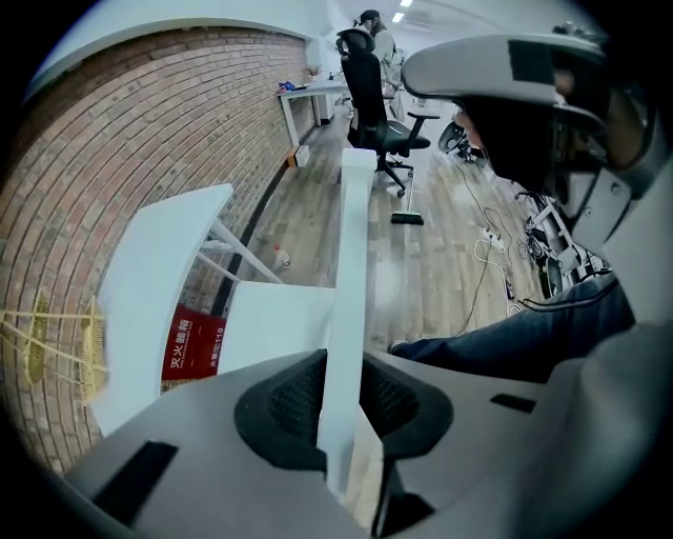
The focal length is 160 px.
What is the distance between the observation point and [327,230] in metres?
1.16

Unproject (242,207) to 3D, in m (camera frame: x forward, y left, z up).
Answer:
(1.052, 0.726, 0.484)

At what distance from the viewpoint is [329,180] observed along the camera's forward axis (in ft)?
4.66

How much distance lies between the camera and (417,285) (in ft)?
3.10

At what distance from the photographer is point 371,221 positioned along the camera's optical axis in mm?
1175

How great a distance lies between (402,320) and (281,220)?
3.804 feet

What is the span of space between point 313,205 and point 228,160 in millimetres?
728

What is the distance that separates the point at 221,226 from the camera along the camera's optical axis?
0.39m

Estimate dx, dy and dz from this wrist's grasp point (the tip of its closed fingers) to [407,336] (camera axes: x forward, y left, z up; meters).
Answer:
(0.719, -0.383, -0.313)

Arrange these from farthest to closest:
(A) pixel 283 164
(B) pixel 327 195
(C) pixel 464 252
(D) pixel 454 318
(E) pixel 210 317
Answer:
(A) pixel 283 164 → (B) pixel 327 195 → (C) pixel 464 252 → (D) pixel 454 318 → (E) pixel 210 317

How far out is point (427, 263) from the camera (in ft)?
3.29

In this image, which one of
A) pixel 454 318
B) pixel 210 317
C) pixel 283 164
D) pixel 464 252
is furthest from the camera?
pixel 283 164

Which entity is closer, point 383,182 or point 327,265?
point 327,265

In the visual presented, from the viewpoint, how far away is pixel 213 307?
0.88 metres

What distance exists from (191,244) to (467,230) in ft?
5.36

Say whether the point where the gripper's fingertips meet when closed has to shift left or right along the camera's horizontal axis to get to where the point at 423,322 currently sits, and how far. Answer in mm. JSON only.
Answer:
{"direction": "right", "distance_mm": 490}

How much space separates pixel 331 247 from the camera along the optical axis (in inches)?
43.08

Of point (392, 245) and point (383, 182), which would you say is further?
point (383, 182)

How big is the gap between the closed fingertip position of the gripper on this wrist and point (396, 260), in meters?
1.00

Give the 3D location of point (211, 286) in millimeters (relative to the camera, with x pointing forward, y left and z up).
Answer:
(863, 810, -96)

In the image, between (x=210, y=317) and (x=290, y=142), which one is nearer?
(x=210, y=317)

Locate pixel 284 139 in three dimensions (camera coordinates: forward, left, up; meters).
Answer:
(1.381, 0.583, 1.430)

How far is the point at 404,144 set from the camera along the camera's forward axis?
931 mm

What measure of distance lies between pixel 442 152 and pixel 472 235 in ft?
4.97

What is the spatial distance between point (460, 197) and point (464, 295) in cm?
103.3

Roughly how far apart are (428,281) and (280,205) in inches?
52.51

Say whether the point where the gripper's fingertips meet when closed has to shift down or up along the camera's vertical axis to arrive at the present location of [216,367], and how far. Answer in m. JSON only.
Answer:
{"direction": "down", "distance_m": 0.485}
